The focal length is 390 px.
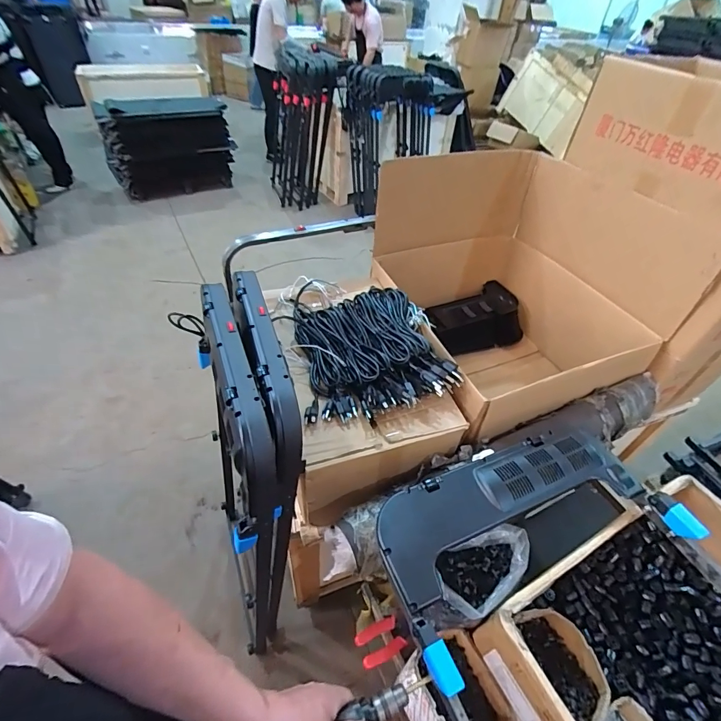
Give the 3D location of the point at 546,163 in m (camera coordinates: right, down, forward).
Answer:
(0.515, -0.545, 1.093)

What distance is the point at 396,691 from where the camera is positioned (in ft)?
1.665

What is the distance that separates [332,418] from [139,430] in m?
1.446

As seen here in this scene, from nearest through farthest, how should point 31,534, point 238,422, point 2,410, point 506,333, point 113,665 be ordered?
1. point 31,534
2. point 113,665
3. point 238,422
4. point 506,333
5. point 2,410

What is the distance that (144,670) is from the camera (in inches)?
16.22

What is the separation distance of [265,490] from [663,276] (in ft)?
3.343

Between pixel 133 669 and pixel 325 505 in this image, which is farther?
pixel 325 505

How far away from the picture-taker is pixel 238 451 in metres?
0.587

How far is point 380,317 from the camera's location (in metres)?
0.928

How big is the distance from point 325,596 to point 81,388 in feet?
5.221

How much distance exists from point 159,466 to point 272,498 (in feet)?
4.238

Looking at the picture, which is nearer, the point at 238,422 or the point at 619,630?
the point at 238,422

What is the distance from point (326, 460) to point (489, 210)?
96.1cm

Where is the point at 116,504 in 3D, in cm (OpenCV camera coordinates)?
(-97.8, 57.5, 158.1)

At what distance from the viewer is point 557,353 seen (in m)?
1.261

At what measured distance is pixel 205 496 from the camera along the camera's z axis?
1.589 metres

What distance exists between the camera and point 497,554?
0.713 metres

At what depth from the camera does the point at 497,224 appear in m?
1.269

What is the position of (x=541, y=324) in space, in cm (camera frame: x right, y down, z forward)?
(59.1, -11.7, 129.0)

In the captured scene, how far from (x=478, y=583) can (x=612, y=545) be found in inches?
12.89

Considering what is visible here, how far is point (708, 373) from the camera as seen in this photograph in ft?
3.670

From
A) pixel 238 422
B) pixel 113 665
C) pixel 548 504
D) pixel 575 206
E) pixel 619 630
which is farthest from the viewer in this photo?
pixel 575 206

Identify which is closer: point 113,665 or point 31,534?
point 31,534
